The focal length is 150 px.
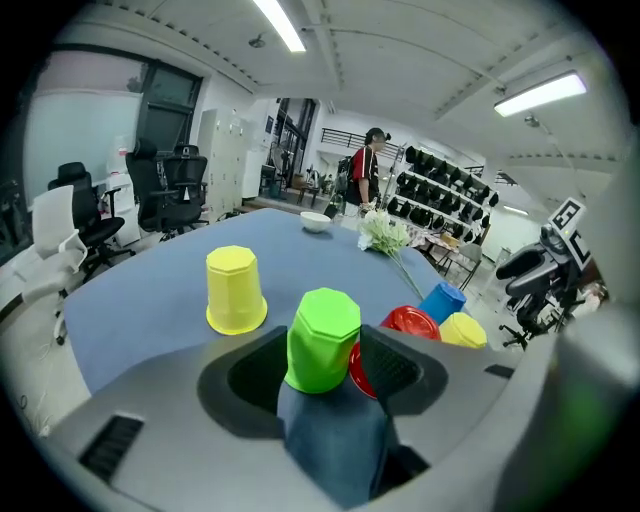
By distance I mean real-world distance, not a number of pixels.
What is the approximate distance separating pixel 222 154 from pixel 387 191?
9.462 feet

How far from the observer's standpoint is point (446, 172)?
1.86 meters

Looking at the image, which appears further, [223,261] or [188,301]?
[188,301]

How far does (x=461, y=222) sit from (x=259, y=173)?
167.97 inches

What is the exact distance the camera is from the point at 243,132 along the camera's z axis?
2191 millimetres

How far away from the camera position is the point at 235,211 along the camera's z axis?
2670mm

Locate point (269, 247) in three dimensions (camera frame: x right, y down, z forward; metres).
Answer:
(-0.123, -0.017, 0.330)

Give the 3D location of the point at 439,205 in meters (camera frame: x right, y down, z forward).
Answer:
(1.929, -0.825, 2.093)

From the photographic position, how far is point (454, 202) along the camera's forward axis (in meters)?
1.99

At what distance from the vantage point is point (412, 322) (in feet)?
0.36

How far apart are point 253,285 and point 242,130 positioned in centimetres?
340.9

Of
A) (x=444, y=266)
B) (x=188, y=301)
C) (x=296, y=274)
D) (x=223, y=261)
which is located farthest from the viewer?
(x=444, y=266)

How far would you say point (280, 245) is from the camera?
0.35 metres

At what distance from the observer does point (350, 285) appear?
0.905ft

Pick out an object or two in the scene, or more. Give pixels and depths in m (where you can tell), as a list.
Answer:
- blue cloth (150, 299)
- green cup (323, 340): 0.085 m
- red cup (412, 323): 0.109 m

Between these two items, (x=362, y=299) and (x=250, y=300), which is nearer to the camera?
(x=250, y=300)

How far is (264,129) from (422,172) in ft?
12.47

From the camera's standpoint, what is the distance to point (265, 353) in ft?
0.21
